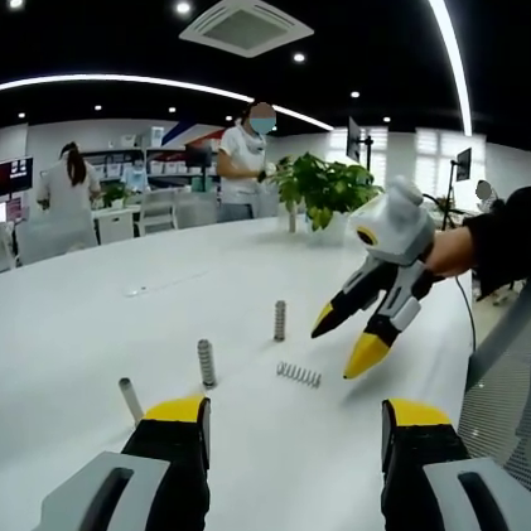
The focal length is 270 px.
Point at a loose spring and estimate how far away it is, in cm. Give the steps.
Position in the image: (299, 372)
Edge pixels: (276, 367), (320, 381)
Size in pixels = √((320 − 276)² + (381 − 367)²) = 46 px
Real size ≈ 5.4 cm
Distance from the camera = focal length × real size ÷ size in pixels = 270 × 5.4 ÷ 46 = 31.7 cm
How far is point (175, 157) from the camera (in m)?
4.76
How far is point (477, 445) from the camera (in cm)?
18.5
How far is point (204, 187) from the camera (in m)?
3.82
